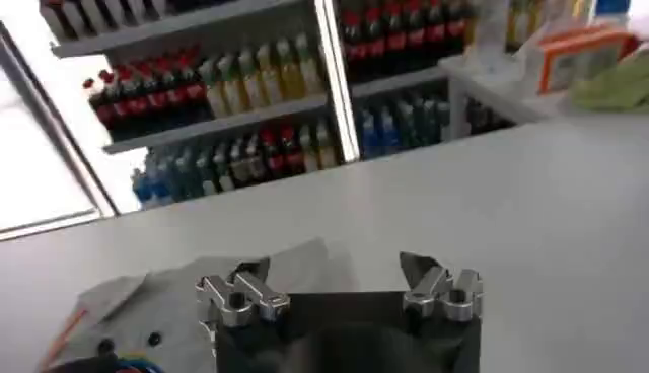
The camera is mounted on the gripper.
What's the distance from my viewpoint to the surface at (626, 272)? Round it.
26 cm
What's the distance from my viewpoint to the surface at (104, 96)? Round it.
113 cm
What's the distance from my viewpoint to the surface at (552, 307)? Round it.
25 cm
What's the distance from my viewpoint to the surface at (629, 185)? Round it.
33 cm
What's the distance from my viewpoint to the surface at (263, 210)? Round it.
47 cm
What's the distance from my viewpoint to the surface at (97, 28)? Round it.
111 cm
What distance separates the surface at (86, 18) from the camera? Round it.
111 cm
